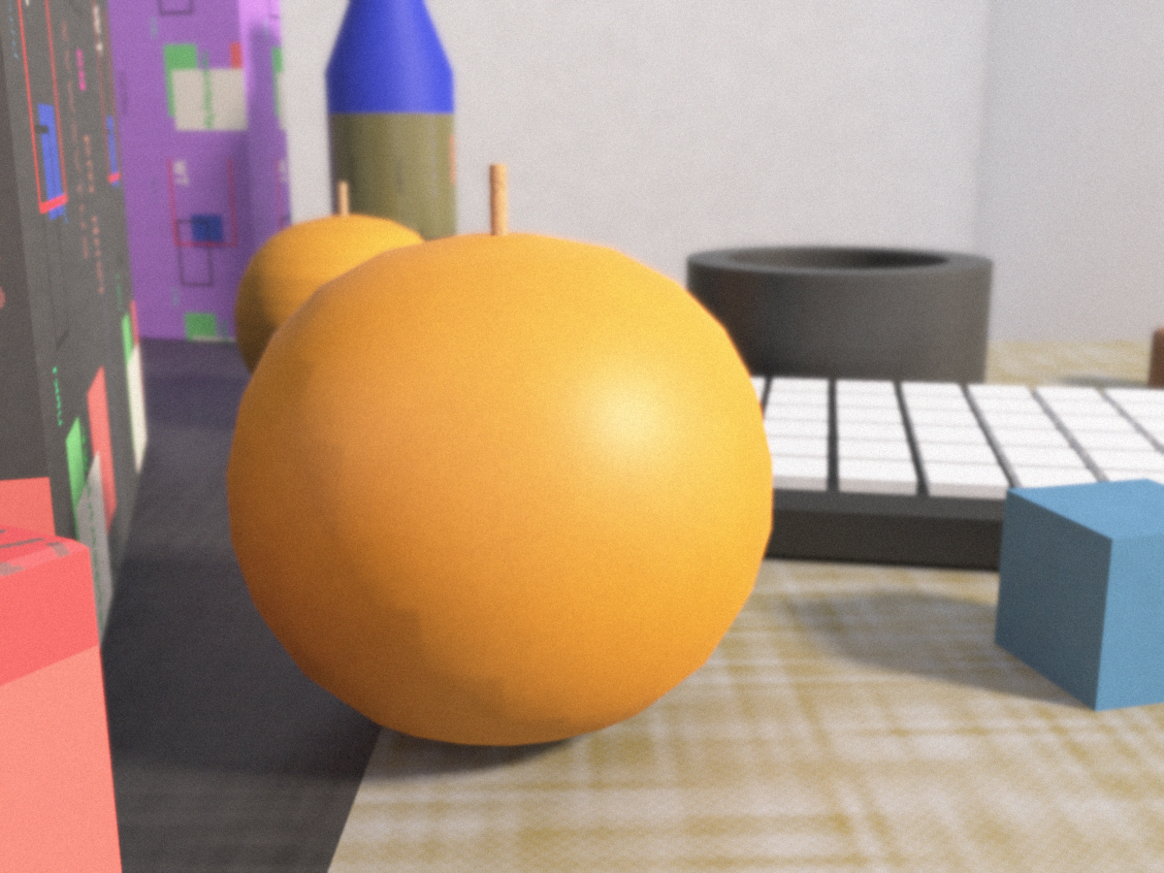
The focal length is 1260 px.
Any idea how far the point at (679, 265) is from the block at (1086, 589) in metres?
3.347
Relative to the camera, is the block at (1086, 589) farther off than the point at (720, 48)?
No
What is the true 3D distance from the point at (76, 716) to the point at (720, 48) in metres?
3.502
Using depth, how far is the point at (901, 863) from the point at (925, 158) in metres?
3.792
